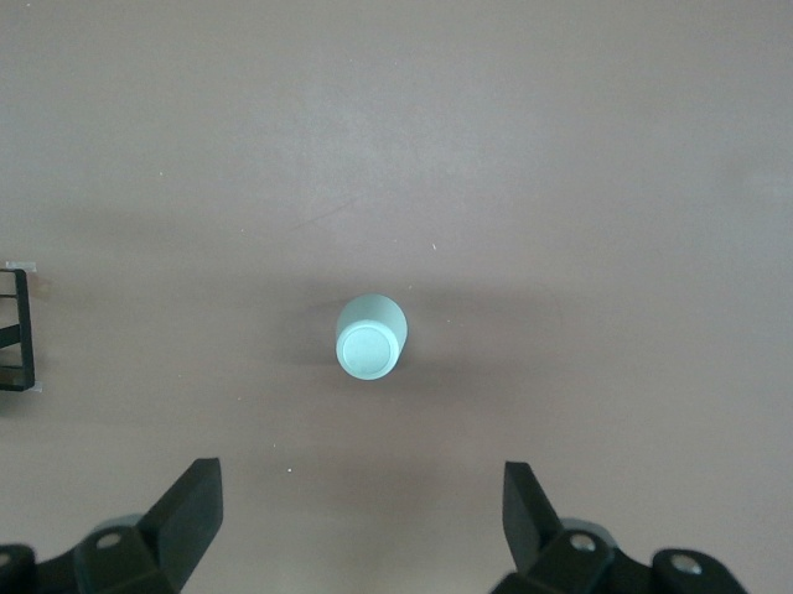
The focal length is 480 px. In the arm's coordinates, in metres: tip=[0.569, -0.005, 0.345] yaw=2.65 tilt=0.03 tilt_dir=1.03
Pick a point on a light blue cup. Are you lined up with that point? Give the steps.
Light blue cup: pixel (373, 324)
Where the gripper would land: (385, 319)
Offset right in the image ≈ -0.010 m
Offset up in the image ≈ -0.002 m
Image right, in the arm's axes = (cos(yaw), sin(yaw)) = (cos(2.65), sin(2.65)) = (-0.882, 0.472)
Image up, in the arm's axes = (-sin(yaw), cos(yaw)) = (-0.472, -0.882)
Move = offset right × image right + offset up × image up = -0.010 × (-0.882, 0.472) + (-0.002) × (-0.472, -0.882) = (0.010, -0.003) m
Goal = tip + move = (0.569, -0.005) + (0.010, -0.003) = (0.579, -0.008) m
Length of the move = √(0.010² + (-0.003)²) = 0.010 m
Lined up (within 0.02 m)? 0.010 < 0.02, so yes
